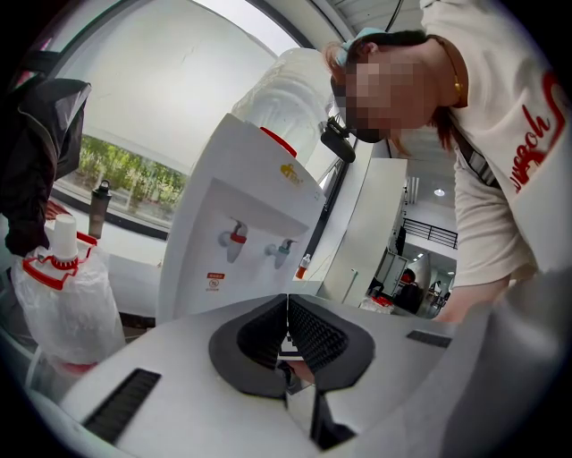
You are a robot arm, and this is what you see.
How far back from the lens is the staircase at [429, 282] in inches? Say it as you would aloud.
No staircase visible
Distance between pixel [312, 244] and pixel [405, 180] please
(Unit: inches) Say it as you would aloud.
Forty-seven inches
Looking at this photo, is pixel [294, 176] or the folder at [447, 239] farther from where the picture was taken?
Not in view
